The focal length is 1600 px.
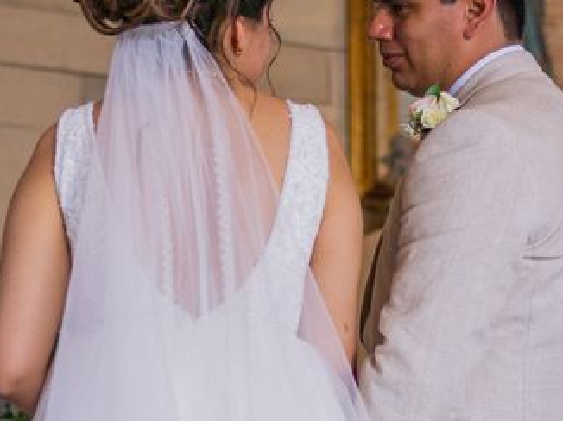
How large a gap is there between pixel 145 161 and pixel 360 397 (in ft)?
1.73

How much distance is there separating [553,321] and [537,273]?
0.29 feet

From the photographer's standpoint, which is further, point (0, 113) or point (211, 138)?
point (0, 113)

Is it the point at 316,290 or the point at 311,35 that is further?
the point at 311,35

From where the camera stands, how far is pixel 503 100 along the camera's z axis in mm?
2886

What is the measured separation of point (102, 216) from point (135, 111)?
215mm

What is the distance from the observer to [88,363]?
99.7 inches

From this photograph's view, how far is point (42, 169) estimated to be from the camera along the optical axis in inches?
105

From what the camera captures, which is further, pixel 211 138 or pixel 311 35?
pixel 311 35

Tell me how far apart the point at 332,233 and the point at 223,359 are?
1.07 ft

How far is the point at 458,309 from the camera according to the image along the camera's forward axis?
2645 millimetres

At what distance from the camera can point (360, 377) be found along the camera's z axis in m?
2.69

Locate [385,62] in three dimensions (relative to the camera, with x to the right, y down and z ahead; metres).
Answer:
(0.21, -0.29, 3.18)

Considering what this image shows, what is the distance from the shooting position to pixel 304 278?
268cm

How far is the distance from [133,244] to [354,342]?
1.45 feet

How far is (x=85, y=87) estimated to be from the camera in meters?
6.50

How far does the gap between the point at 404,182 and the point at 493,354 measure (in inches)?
13.8

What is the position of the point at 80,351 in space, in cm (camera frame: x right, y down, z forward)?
(-32, 22, 254)

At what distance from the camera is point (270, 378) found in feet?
8.30

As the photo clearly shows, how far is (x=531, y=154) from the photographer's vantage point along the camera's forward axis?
2.78 metres

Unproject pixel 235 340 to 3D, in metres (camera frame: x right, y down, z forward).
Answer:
(-0.07, 0.21, 2.55)
